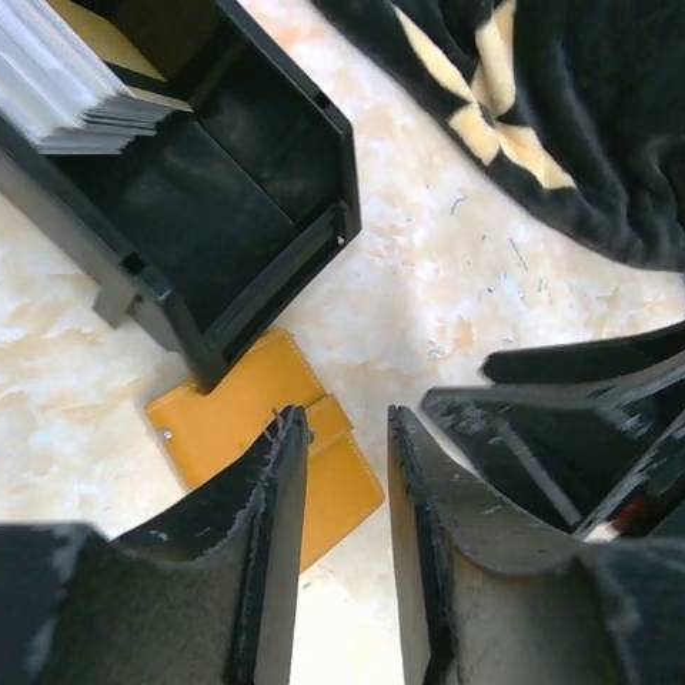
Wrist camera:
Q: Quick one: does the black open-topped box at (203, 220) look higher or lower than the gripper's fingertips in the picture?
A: higher
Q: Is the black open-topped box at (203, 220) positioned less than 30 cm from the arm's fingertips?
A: yes
